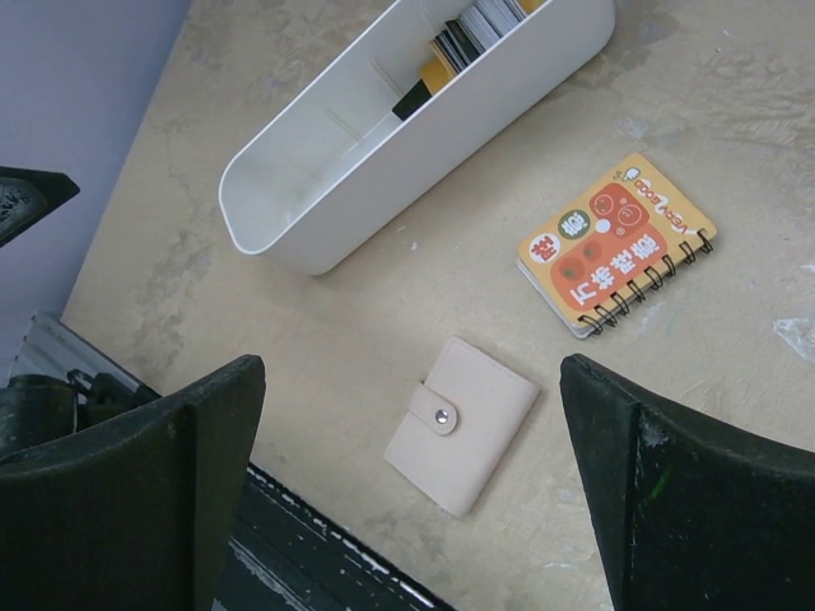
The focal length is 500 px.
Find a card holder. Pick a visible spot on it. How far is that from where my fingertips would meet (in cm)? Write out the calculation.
Where the fingertips would meet: pixel (412, 365), depth ≈ 15.0 cm
Card holder: pixel (467, 410), depth ≈ 34.4 cm
Forward = object depth − fingertip depth = 34.4 − 15.0 = 19.4 cm
Right of the fingertips ≈ 3.7 cm
Down from the fingertips ≈ 5.2 cm
Straight-line distance = √(forward² + right² + down²) = √(19.4² + 3.7² + 5.2²) = 20.4 cm
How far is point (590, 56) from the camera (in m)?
0.367
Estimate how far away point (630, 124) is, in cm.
35.0
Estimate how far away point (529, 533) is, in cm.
32.7
